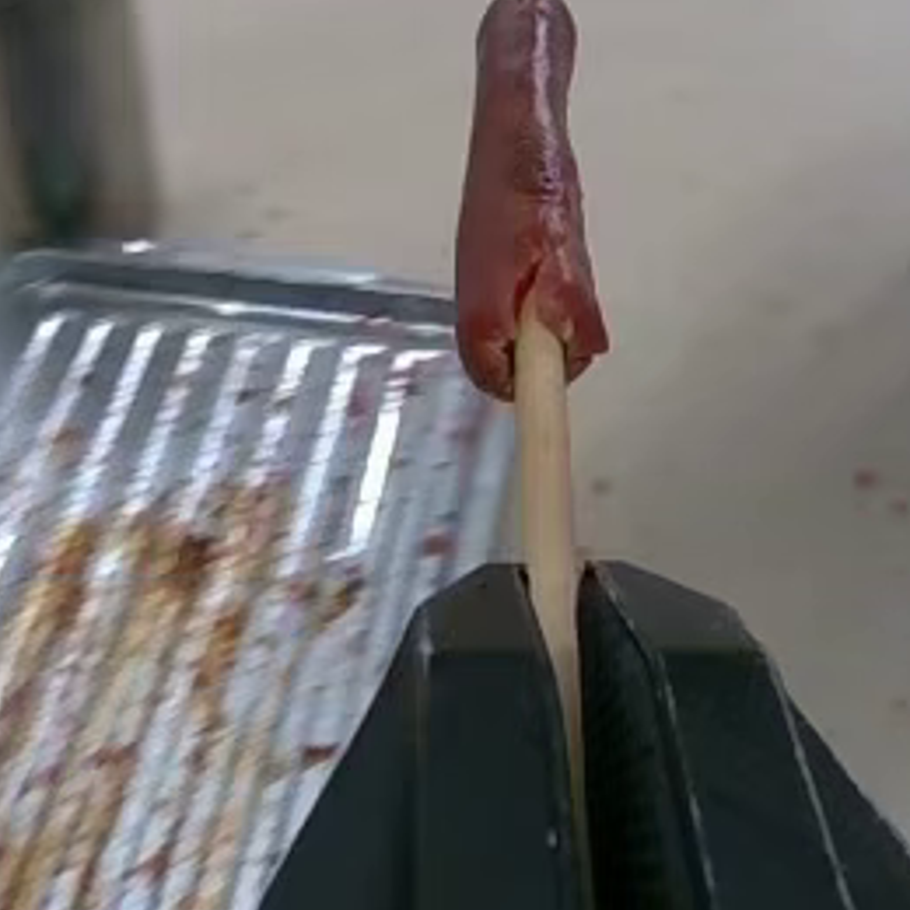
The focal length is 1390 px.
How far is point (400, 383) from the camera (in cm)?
31.4
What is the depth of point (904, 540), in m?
0.278
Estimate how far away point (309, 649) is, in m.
0.261
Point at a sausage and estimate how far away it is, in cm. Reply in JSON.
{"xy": [523, 187], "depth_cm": 13.4}
